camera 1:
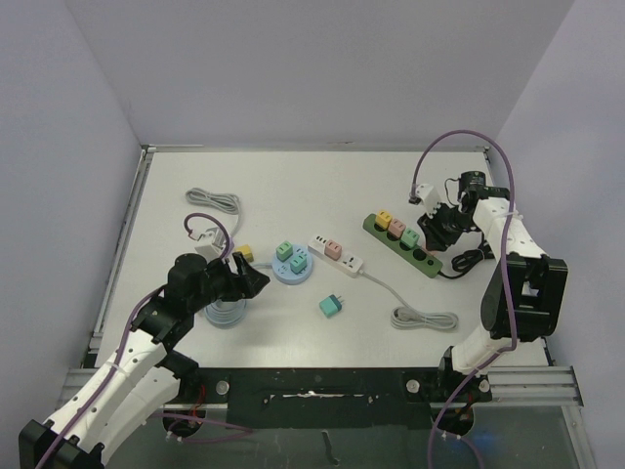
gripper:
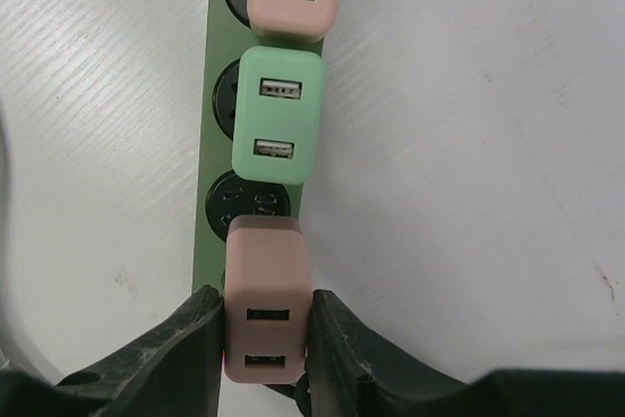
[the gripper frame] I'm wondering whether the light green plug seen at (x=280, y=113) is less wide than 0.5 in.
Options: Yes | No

No

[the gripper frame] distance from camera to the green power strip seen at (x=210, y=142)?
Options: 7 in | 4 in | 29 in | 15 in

7 in

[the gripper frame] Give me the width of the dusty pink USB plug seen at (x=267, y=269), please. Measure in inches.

1 in.

